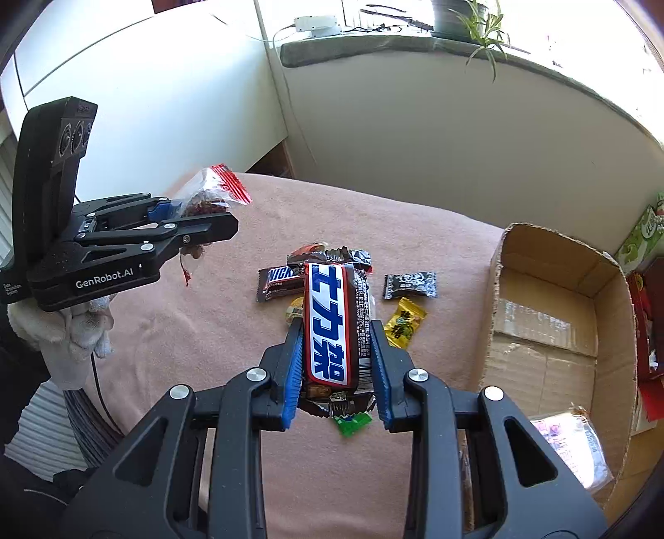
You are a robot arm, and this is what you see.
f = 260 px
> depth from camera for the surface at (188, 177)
45.5 centimeters
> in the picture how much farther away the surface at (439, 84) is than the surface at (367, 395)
34.4 centimeters
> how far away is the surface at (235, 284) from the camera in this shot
27.3 centimeters
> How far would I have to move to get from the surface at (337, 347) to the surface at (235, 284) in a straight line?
20.8 centimeters
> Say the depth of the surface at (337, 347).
9.9 centimeters
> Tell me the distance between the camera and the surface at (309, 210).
32.8 centimeters
